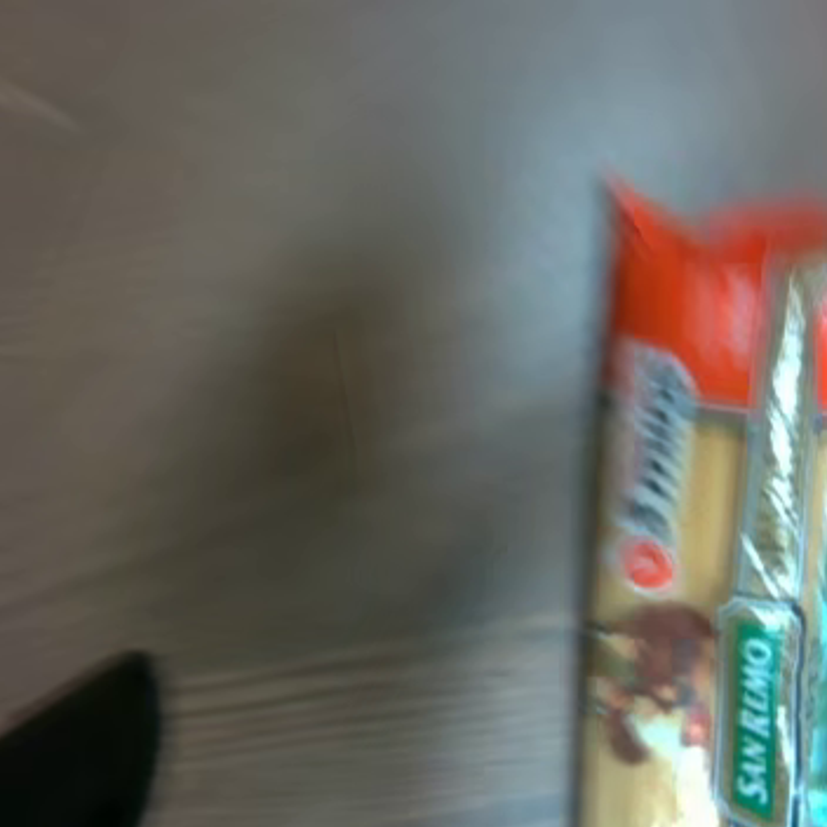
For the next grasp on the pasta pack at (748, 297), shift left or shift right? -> right
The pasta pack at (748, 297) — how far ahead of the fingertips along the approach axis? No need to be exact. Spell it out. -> twelve centimetres
